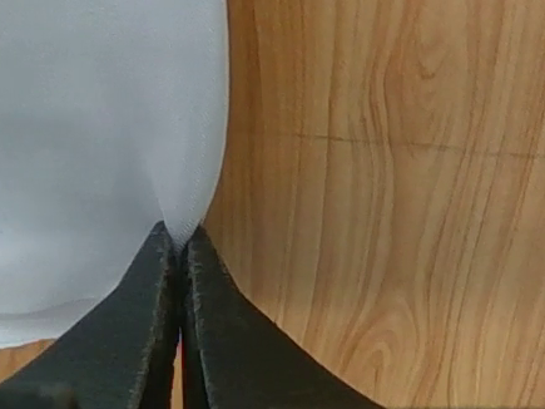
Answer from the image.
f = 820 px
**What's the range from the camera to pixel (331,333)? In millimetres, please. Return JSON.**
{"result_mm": 166}

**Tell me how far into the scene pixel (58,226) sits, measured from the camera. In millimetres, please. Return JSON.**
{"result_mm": 147}

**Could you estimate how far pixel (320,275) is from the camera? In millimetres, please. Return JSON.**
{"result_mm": 156}

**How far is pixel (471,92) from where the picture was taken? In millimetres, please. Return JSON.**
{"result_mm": 128}

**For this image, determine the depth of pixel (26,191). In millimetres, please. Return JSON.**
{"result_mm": 143}

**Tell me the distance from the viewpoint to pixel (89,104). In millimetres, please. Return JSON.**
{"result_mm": 132}

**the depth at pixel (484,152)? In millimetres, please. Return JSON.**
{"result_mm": 135}

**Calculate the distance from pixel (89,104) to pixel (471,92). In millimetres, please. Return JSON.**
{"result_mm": 61}

